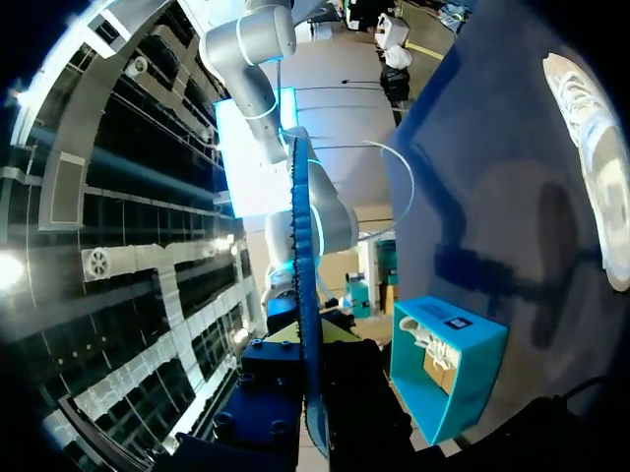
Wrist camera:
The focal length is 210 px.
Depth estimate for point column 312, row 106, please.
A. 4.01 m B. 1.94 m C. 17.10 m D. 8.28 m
B

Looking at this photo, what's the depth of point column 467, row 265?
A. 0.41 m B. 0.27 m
A

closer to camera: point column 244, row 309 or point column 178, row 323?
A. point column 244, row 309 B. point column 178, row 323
B

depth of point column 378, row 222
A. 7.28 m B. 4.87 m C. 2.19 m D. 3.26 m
C

